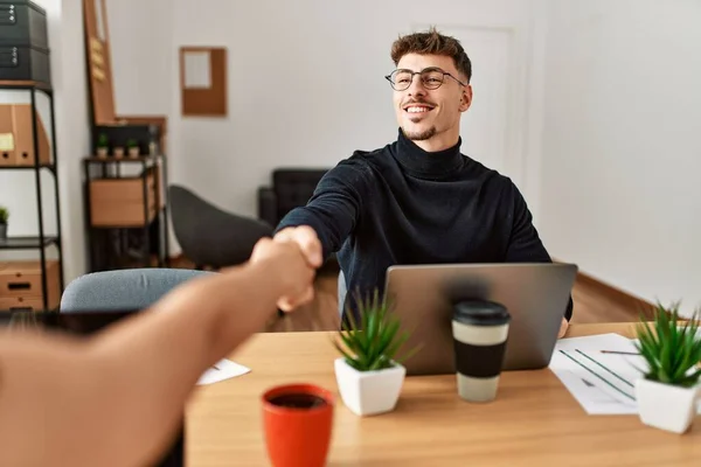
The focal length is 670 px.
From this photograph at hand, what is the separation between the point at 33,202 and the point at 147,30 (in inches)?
97.6

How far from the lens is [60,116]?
12.3ft

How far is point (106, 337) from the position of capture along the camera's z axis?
49 cm

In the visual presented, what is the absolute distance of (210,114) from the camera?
20.7 feet

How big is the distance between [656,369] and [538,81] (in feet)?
19.2

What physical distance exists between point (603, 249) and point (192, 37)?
4061mm

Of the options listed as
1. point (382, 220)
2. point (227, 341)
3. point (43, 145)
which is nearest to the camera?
point (227, 341)

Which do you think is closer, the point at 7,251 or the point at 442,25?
the point at 7,251

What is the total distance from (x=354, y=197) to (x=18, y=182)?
111 inches

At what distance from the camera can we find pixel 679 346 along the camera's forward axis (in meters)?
1.03

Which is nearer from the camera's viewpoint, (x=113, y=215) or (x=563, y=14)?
(x=113, y=215)

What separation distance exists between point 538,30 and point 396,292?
6069 millimetres

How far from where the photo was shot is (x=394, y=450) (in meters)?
0.94

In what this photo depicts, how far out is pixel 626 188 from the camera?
478 cm

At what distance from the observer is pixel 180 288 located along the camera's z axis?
575 millimetres

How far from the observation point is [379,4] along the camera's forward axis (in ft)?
20.8

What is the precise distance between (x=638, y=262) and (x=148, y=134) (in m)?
3.49

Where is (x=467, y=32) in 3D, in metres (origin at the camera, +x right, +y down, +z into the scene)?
(1.15, -1.97, 6.51)

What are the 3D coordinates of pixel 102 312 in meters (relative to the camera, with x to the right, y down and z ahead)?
(-0.28, 0.09, 0.76)

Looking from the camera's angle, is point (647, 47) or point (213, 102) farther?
point (213, 102)

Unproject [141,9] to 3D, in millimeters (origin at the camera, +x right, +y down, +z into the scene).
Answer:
(-1761, -1889, 5617)

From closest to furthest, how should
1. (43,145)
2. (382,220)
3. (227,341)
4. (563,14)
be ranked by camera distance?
(227,341), (382,220), (43,145), (563,14)

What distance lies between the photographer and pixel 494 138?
672 cm
